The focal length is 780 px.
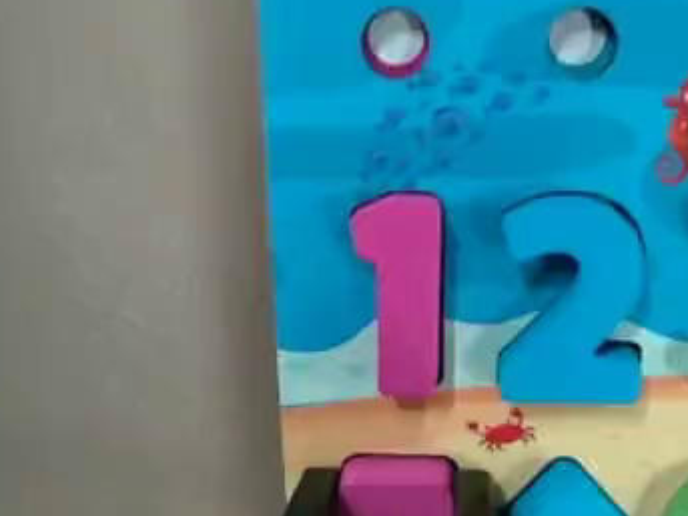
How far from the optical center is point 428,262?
14.1 centimetres

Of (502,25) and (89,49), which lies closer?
(502,25)

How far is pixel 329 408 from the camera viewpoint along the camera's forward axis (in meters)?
0.156

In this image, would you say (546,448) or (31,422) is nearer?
(546,448)

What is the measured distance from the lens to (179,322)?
0.542 feet

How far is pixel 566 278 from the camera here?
14.1 centimetres

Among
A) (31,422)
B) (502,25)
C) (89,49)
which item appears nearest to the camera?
(502,25)

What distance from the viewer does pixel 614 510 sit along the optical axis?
14.8 centimetres

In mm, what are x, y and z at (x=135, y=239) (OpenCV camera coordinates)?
(-41, -4, 162)

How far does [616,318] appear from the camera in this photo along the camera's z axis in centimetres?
13.6

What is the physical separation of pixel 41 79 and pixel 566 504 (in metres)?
0.131

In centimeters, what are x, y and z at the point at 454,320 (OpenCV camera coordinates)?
(2.1, 1.2, 14.7)

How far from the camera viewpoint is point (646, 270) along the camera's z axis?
138 mm

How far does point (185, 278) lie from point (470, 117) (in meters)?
0.066

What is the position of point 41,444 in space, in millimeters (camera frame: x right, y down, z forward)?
(-65, 41, 177)

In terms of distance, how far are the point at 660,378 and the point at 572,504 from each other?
0.100ft

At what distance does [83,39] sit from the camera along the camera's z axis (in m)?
0.154

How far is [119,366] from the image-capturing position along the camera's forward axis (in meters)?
0.170

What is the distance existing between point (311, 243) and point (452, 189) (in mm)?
28

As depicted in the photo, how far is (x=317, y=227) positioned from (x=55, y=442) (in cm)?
7.9

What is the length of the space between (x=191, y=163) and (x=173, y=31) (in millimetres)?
25

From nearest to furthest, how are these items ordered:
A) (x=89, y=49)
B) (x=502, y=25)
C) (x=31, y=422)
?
(x=502, y=25) < (x=89, y=49) < (x=31, y=422)

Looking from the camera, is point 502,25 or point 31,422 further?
point 31,422
